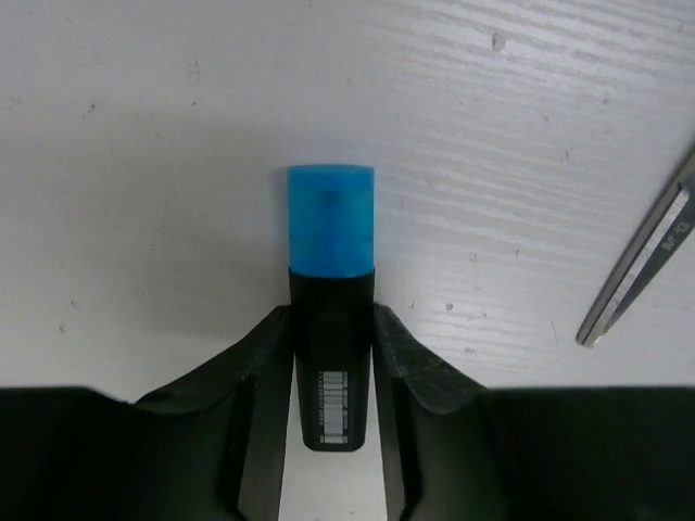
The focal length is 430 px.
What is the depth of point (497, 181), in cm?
13.4
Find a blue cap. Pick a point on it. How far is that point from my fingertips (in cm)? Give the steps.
Where the fingertips would meet: pixel (333, 313), depth ≈ 14.9 cm
Blue cap: pixel (331, 195), depth ≈ 11.9 cm
Forward = object depth - fingertip depth = 11.9 - 14.9 = -3.0 cm
Right of the fingertips ≈ 0.1 cm
Down from the fingertips ≈ -3.6 cm
Total distance = √(forward² + right² + down²) = √((-3.0)² + 0.1² + (-3.6)²) = 4.7 cm
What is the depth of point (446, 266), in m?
0.144
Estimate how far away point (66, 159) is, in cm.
13.2
